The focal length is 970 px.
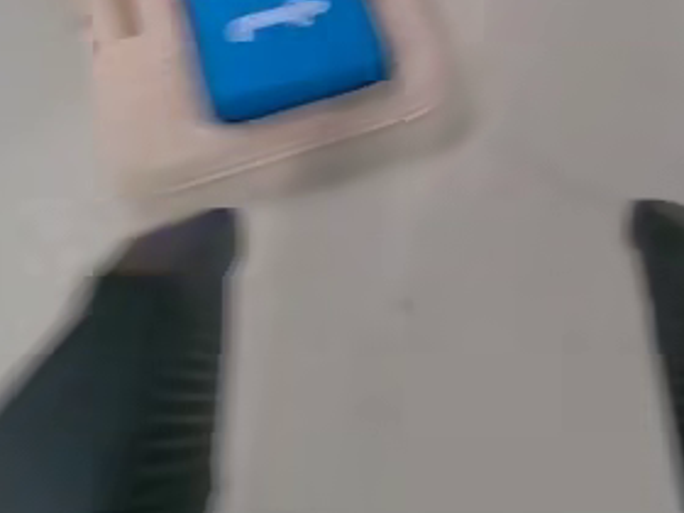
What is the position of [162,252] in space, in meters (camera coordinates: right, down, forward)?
(-0.015, 0.000, 0.085)

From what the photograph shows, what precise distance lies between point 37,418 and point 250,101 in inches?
4.03

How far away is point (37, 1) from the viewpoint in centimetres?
19.5

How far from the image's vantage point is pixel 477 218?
16.4 centimetres

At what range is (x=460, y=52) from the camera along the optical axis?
180 millimetres

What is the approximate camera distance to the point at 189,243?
0.089 metres

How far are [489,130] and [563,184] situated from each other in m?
0.017

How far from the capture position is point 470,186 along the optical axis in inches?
6.59

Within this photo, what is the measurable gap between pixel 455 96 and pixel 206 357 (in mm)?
104

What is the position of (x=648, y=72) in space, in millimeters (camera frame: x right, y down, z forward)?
(57, -34, 175)

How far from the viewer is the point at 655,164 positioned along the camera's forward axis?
16.5 centimetres

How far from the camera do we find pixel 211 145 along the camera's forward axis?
6.66 inches

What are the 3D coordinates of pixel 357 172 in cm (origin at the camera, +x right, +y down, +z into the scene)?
(0.3, -1.5, 16.9)

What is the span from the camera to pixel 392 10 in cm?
17.9

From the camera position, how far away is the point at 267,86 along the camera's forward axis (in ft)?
0.539
